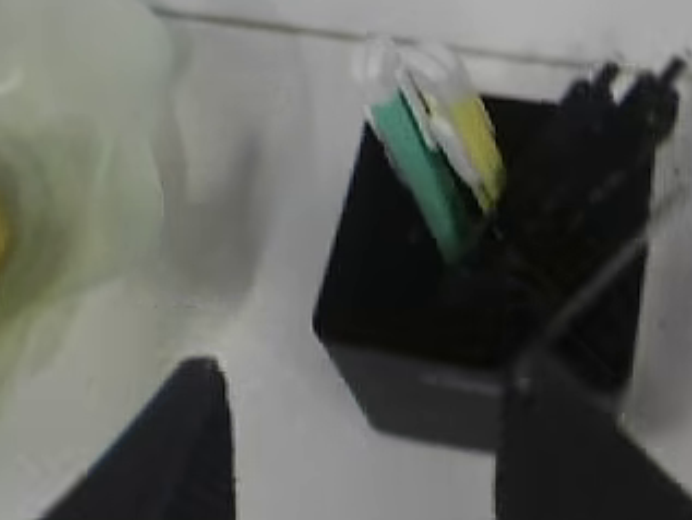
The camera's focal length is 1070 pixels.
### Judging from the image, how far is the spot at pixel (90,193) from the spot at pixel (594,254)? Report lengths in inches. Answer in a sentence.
The spot at pixel (90,193) and the spot at pixel (594,254) are 7.9 in apart.

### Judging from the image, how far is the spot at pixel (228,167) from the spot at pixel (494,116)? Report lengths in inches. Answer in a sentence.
The spot at pixel (228,167) and the spot at pixel (494,116) are 5.6 in apart.

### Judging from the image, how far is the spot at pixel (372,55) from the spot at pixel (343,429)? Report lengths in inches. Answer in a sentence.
The spot at pixel (372,55) and the spot at pixel (343,429) are 5.4 in apart.

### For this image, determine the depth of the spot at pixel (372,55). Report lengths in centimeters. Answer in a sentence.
From the viewpoint of this photo, the spot at pixel (372,55) is 25.4 cm away.

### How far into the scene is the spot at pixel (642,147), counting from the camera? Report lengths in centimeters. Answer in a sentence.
The spot at pixel (642,147) sits 25.5 cm from the camera.

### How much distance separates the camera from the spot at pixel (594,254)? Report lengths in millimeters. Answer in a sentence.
In this image, the depth of the spot at pixel (594,254) is roughly 264 mm.

